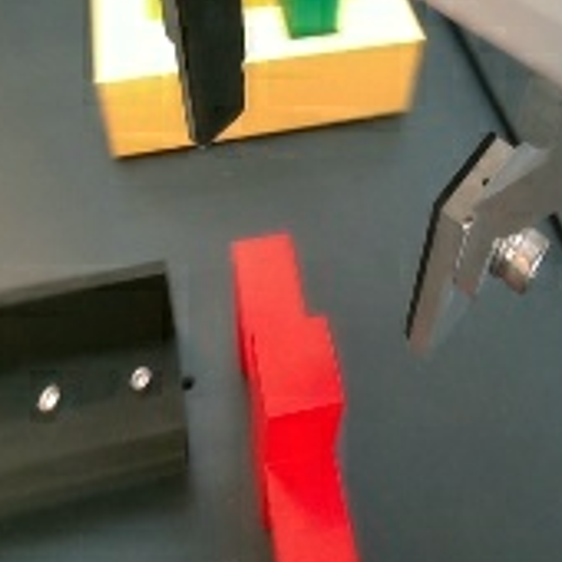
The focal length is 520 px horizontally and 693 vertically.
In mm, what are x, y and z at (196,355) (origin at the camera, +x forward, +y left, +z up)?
(314, 51, -34)

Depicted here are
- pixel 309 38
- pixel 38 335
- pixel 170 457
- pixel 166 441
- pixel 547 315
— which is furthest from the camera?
pixel 309 38

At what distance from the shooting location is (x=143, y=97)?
35.7 centimetres

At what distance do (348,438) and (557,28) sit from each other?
9.73 inches

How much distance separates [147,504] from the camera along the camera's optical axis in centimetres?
27.1

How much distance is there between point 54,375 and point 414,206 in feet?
0.842

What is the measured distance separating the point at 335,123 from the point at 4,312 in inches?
10.26

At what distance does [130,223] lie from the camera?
35.9 centimetres

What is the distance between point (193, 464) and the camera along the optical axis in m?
0.282

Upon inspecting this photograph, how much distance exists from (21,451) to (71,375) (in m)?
0.040

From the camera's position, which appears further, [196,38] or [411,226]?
[411,226]

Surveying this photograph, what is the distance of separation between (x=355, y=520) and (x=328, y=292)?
0.114m

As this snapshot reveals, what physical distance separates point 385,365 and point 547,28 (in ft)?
0.859

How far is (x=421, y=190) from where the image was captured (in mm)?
387

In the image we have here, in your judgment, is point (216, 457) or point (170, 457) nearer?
point (170, 457)

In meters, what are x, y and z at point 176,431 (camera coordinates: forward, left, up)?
(0.278, 0.057, -0.062)

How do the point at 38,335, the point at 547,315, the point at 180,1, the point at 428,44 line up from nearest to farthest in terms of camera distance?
the point at 180,1
the point at 38,335
the point at 547,315
the point at 428,44

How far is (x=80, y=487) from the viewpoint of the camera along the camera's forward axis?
23.6 centimetres

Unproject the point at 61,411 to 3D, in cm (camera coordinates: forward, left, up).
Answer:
(28.5, 12.3, -5.5)

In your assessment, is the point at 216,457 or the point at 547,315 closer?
the point at 216,457

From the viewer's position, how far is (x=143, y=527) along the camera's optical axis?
264 millimetres

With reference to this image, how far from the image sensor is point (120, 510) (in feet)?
0.879

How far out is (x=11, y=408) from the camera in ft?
0.933
